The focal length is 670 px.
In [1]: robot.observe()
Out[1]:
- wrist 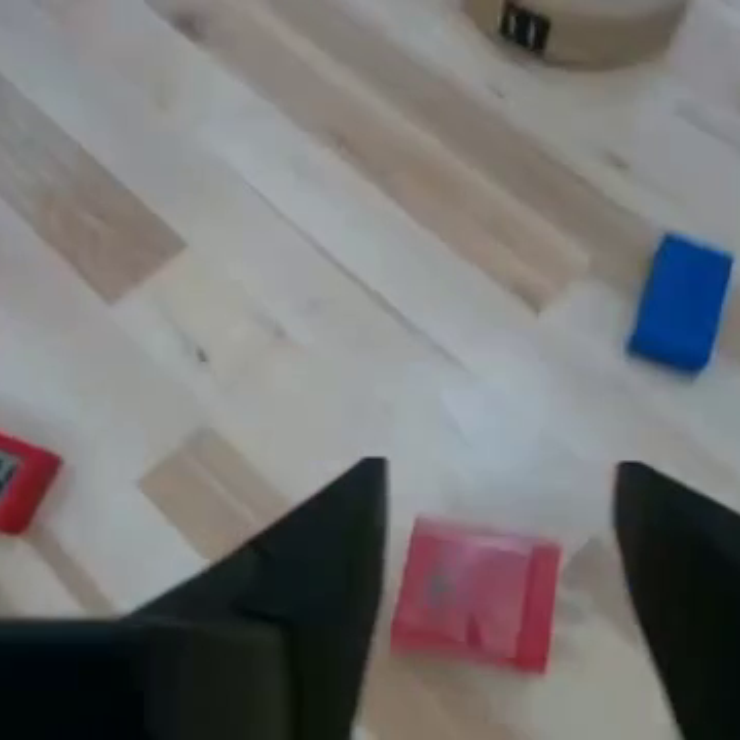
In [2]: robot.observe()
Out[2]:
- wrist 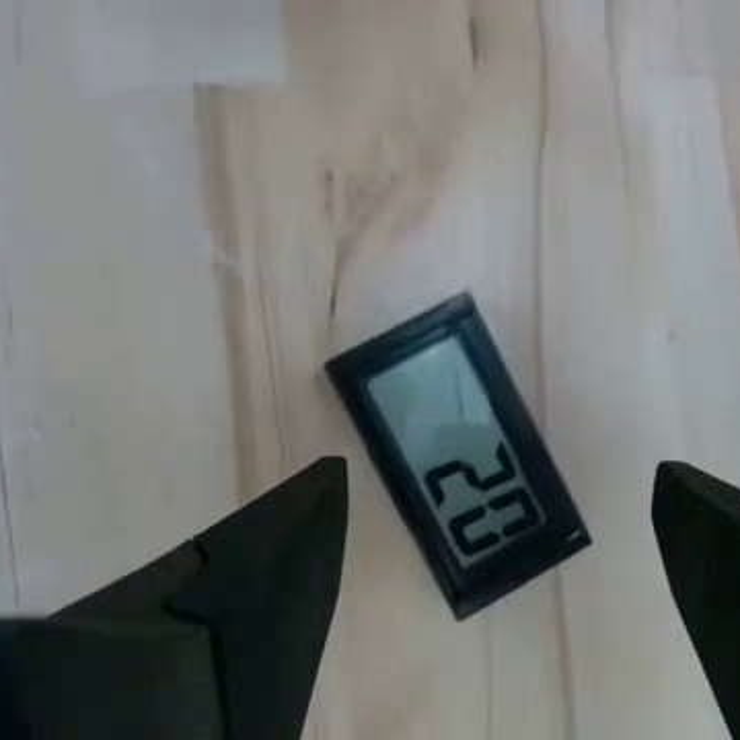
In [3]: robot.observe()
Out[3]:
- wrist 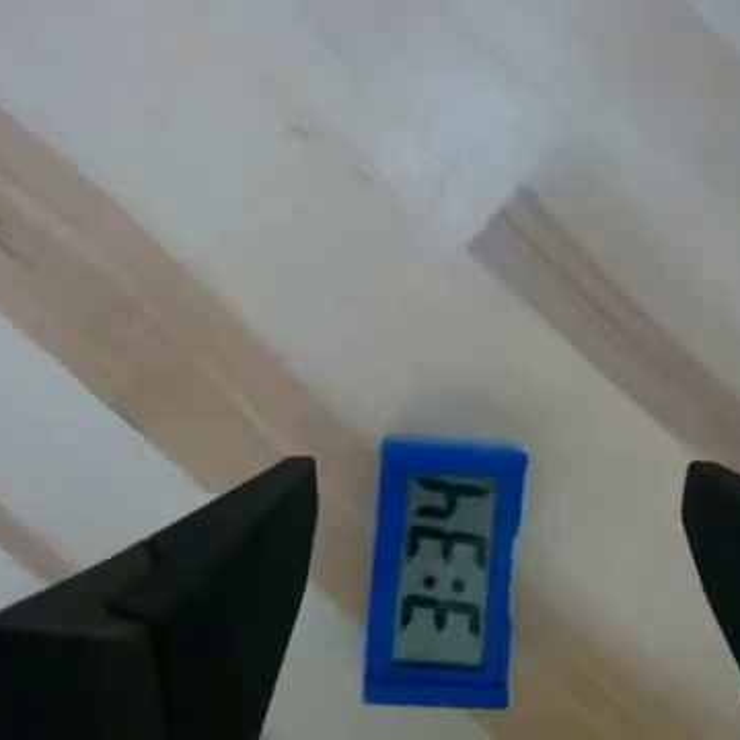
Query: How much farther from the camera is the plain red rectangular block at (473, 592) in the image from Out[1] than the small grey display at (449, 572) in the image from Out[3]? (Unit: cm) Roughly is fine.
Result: 8 cm
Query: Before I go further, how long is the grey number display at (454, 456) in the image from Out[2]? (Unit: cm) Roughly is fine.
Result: approx. 6 cm
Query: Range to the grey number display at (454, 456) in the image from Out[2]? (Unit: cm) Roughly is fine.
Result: approx. 15 cm
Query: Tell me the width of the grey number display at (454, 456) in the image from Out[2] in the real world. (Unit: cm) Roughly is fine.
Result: approx. 3 cm
